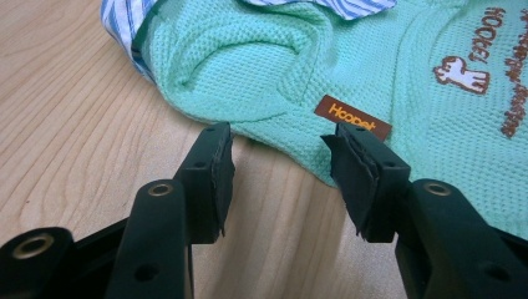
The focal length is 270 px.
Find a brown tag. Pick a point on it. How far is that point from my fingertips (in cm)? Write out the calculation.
Where the fingertips would meet: at (288, 165), depth ≈ 11.2 cm
Brown tag: at (353, 116), depth ≈ 10.4 cm
Forward = object depth - fingertip depth = 10.4 - 11.2 = -0.8 cm
Right of the fingertips ≈ 2.4 cm
Down from the fingertips ≈ -1.9 cm
Distance = √(forward² + right² + down²) = √((-0.8)² + 2.4² + (-1.9)²) = 3.2 cm
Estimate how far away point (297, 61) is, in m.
0.124
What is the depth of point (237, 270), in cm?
9.0
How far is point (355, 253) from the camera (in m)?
0.094
